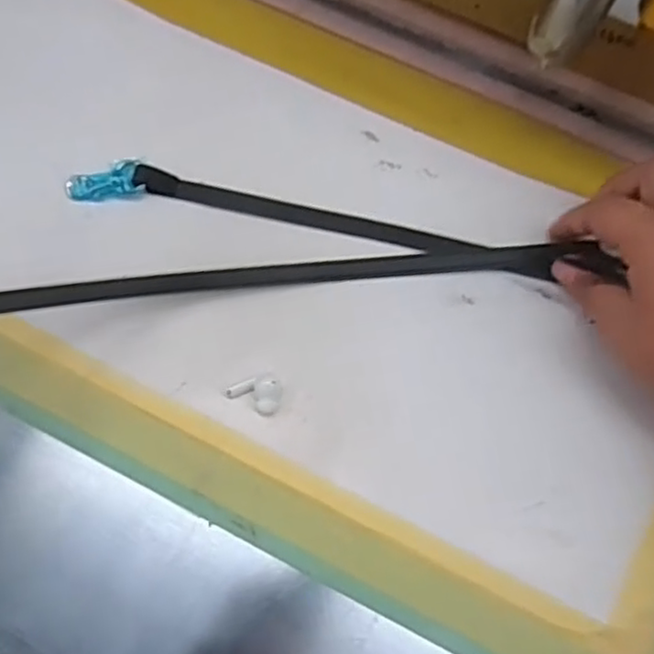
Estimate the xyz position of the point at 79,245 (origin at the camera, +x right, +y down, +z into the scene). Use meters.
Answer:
(-0.151, -0.049, 0.402)

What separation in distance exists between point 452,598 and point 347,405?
0.118 m

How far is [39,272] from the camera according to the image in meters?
0.390

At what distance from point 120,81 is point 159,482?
26.7cm

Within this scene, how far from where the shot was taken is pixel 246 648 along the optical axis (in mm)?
339

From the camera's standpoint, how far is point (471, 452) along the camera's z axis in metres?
0.382

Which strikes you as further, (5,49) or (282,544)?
(5,49)

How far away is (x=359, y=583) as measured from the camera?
0.352 metres

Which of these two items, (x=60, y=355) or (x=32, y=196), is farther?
(x=32, y=196)

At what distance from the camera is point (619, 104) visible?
458mm

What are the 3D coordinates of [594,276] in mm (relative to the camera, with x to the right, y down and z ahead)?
(145, -26, 391)

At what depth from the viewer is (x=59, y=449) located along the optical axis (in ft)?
1.192

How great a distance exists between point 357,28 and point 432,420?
261 mm

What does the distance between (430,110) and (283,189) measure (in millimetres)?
109

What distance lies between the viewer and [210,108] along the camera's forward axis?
1.453ft

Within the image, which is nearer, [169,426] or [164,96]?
[169,426]

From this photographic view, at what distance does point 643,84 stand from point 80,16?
37.2 cm

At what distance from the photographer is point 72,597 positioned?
34.0 centimetres

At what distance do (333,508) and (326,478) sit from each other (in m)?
0.017

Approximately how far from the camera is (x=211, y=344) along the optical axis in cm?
39.5

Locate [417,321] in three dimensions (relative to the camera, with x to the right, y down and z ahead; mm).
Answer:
(52, -2, 407)
